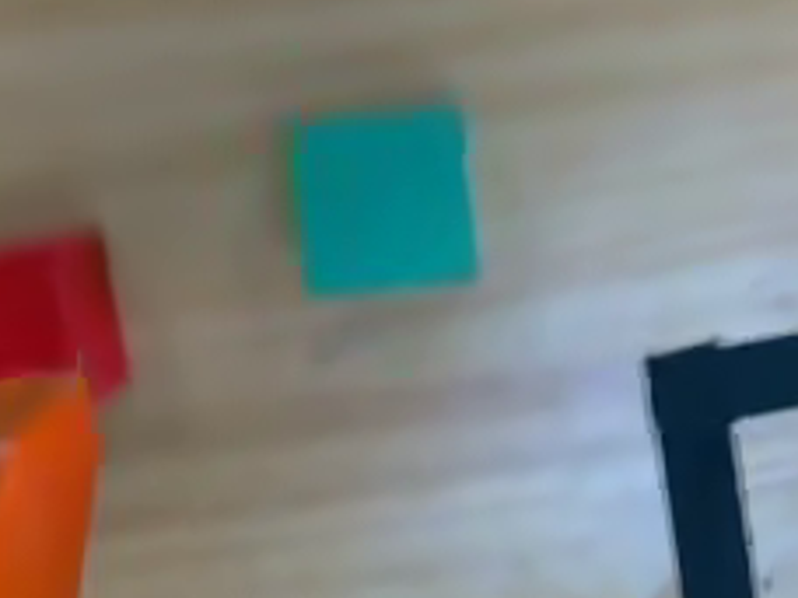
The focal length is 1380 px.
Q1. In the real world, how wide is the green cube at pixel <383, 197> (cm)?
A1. About 4.1cm

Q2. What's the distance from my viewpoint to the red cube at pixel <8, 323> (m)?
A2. About 0.312m

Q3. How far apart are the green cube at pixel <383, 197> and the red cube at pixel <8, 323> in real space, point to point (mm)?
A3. About 89mm

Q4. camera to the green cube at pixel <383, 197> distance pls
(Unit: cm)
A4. About 30.7cm

